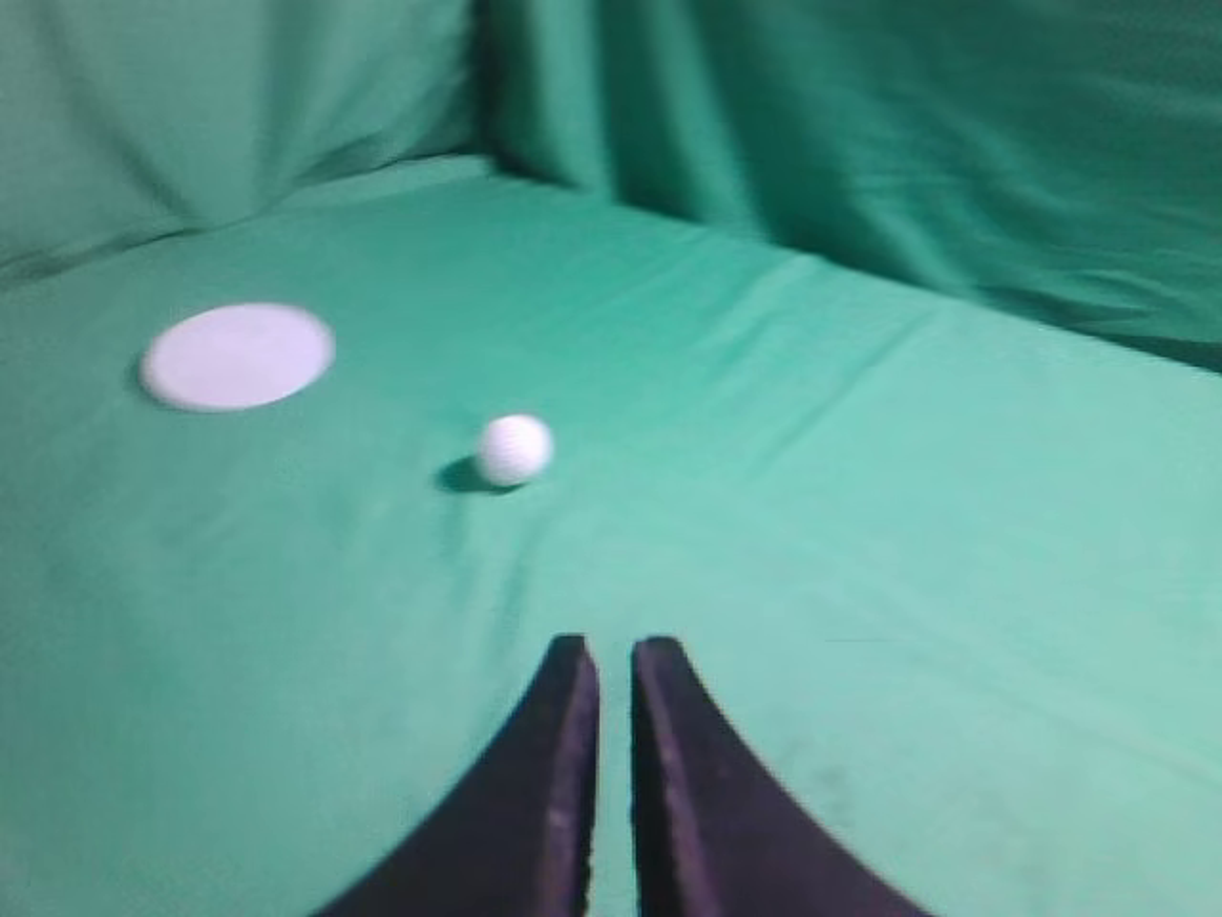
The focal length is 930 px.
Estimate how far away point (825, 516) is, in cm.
52.7
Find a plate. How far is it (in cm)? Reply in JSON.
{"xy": [237, 358], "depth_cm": 67.4}
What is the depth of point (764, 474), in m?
0.561
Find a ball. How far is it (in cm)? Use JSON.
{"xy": [510, 449], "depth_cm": 53.6}
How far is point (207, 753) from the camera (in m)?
0.404
